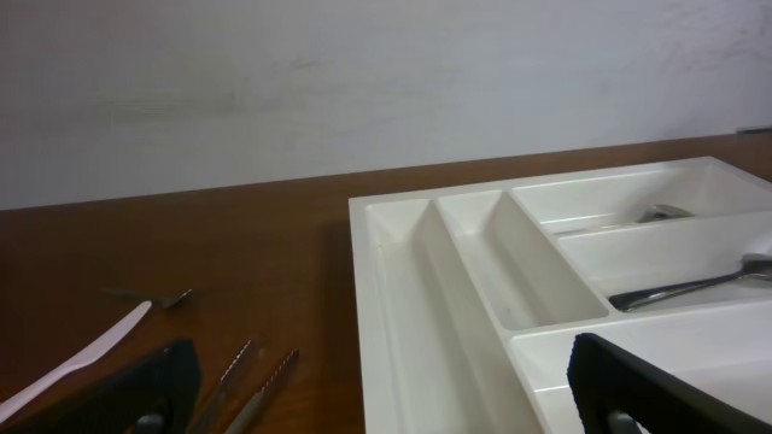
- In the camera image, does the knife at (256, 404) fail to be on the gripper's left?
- No.
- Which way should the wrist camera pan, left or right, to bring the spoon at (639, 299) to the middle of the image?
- Right.
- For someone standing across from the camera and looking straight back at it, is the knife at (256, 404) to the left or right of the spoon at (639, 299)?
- Right.
